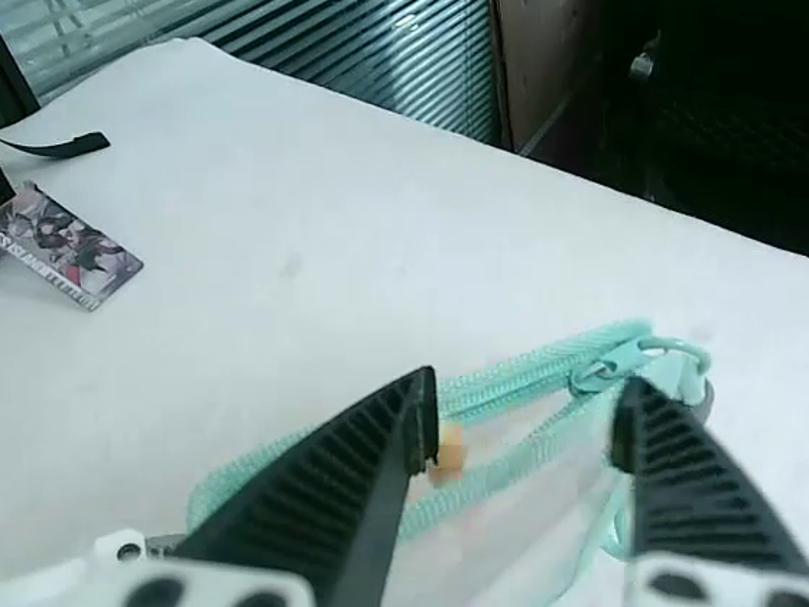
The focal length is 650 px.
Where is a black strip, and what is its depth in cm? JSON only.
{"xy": [84, 145], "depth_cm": 58.4}
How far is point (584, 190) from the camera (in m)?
0.557
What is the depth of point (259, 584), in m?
0.073
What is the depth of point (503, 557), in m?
0.339
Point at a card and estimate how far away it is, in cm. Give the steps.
Pixel: (65, 259)
Edges: (43, 276), (83, 221)
Span in pixels = sqrt((83 - 43)**2 + (276 - 221)**2) = 68 px
True span ~ 4.9 cm
Distance from the camera = focal length * true span / span in pixels = 650 * 4.9 / 68 = 46.8 cm
